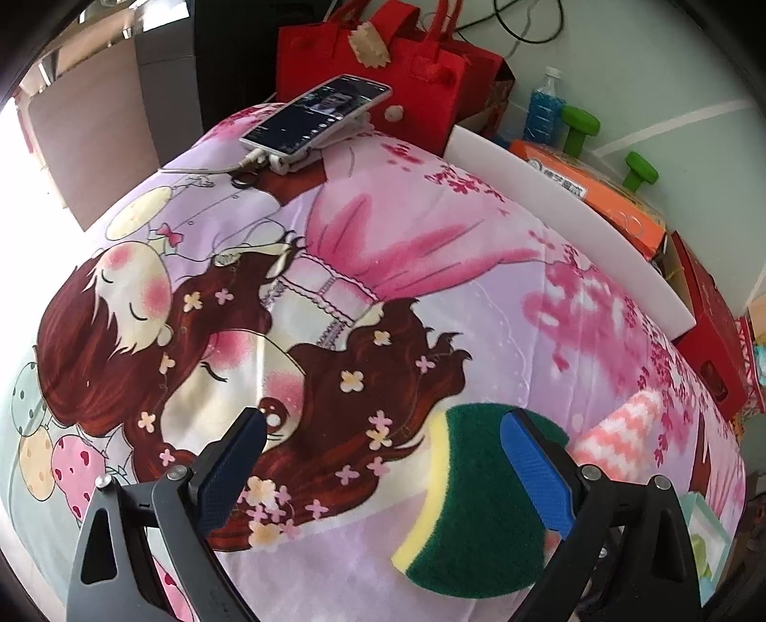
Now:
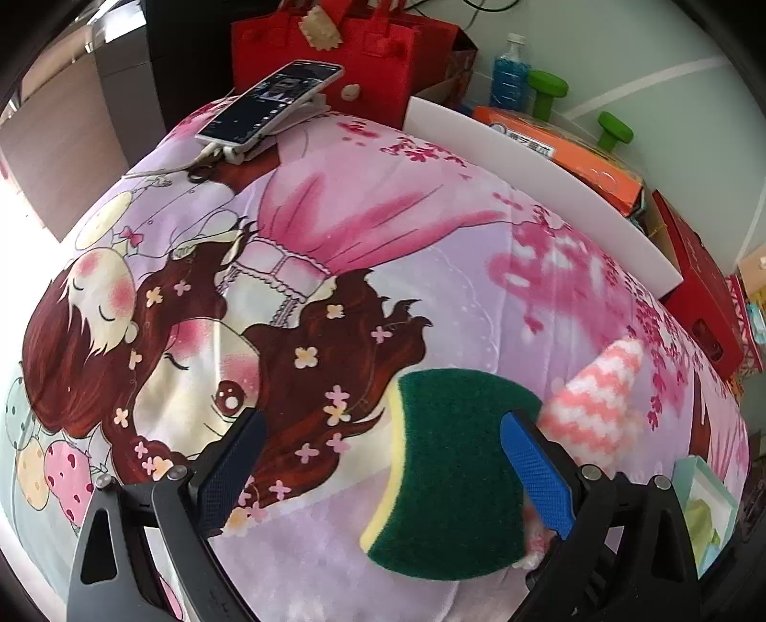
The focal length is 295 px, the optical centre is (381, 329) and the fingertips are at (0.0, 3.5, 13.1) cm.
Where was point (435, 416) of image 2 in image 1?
[478, 446]
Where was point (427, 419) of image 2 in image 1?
[470, 449]
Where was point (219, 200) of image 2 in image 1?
[264, 209]
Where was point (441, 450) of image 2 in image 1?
[480, 478]
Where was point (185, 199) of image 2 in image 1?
[228, 203]
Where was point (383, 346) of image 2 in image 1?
[426, 375]
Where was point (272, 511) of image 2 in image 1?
[306, 529]
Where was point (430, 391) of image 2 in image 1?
[475, 423]
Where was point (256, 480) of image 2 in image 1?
[292, 498]
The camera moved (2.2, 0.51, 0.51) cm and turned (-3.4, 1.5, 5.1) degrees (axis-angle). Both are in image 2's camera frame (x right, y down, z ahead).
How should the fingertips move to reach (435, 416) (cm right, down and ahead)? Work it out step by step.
In image 1: (478, 446)
Lens distortion: too large to triangulate
Depth ≈ 12.0 cm
Right of the camera ≈ 2.3 cm
Down from the camera ≈ 3.7 cm
From the fingertips = (right, down, depth) - fingertips = (2.3, 3.7, 12.0) - (0.0, 3.5, 13.1) = (2.3, 0.2, -1.1) cm
Is that point where the fingertips would close? maybe
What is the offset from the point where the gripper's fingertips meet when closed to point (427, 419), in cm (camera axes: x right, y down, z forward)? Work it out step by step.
In image 1: (470, 449)
Lens distortion: too large to triangulate
Depth ≈ 11.9 cm
Right of the camera ≈ 1.9 cm
Down from the camera ≈ 3.8 cm
From the fingertips = (right, down, depth) - fingertips = (1.9, 3.8, 11.9) - (0.0, 3.5, 13.1) = (1.9, 0.3, -1.2) cm
Is that point where the fingertips would close? yes
